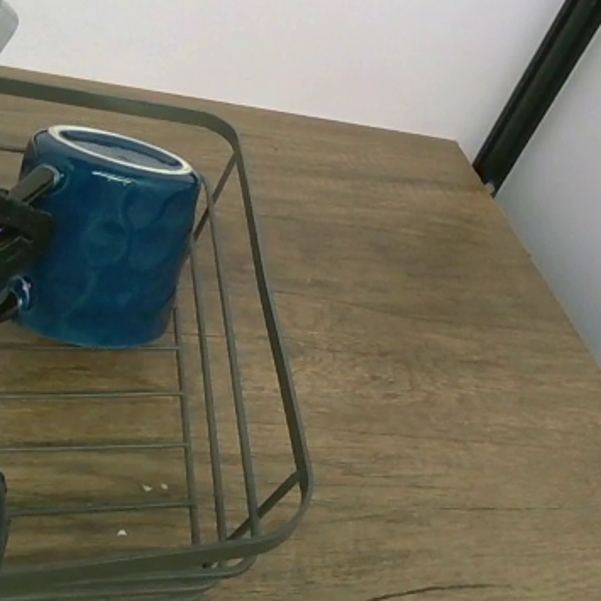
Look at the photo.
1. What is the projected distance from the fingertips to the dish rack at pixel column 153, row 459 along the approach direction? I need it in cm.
18.6 centimeters
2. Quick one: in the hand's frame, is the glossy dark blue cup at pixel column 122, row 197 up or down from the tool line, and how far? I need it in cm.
2.8 centimeters down
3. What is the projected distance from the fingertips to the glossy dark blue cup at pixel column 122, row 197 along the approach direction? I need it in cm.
20.0 centimeters
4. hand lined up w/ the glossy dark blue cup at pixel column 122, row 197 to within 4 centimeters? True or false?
false
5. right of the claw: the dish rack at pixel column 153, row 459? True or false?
false
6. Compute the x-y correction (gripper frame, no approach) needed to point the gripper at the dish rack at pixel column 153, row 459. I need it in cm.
7.9 centimeters left, then 16.3 centimeters down
